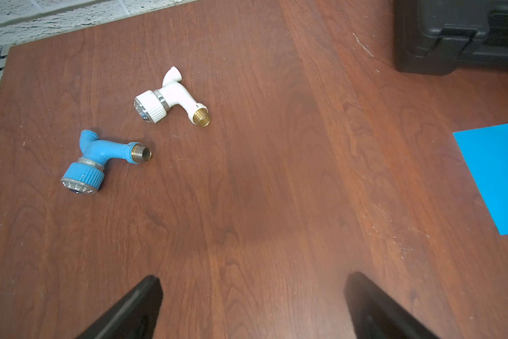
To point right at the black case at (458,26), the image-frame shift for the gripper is up.
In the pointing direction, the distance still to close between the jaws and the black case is 0.22 meters.
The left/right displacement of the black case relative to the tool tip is 0.24 meters to the right.
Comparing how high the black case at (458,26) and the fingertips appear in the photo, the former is higher.
